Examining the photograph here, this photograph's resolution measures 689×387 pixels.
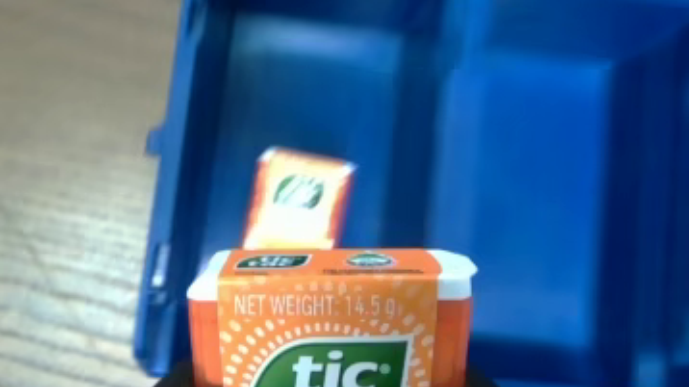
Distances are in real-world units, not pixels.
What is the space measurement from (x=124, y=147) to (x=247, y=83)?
0.06 metres

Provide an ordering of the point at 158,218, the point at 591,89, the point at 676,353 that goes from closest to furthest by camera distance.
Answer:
the point at 158,218, the point at 676,353, the point at 591,89

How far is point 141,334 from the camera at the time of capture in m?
0.20

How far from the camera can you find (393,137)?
286 millimetres

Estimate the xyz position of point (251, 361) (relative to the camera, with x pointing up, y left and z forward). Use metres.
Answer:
(-0.019, 0.011, 0.072)

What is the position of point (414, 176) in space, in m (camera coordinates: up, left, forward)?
(0.007, -0.028, 0.251)

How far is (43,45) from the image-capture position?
0.913 feet

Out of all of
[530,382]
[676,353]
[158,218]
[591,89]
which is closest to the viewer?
[158,218]

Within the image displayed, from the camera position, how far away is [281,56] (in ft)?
0.94

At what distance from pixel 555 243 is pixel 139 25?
219 millimetres

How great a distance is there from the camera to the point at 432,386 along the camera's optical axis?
7.5 cm

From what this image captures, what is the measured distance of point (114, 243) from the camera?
276 mm

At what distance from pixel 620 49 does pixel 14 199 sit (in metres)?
0.28

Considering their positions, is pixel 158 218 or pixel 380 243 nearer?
pixel 158 218

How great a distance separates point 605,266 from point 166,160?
20.2 centimetres

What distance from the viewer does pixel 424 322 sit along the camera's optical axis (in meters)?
0.07

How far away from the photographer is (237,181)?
28.0cm

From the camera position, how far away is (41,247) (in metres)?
0.27

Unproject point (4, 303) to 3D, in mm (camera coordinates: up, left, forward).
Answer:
(-48, 149, 268)

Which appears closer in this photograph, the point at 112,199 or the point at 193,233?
the point at 193,233

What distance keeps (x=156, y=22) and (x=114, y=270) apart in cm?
11.6

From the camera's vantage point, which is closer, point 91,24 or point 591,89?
point 91,24

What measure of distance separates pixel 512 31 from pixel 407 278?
9.05 inches
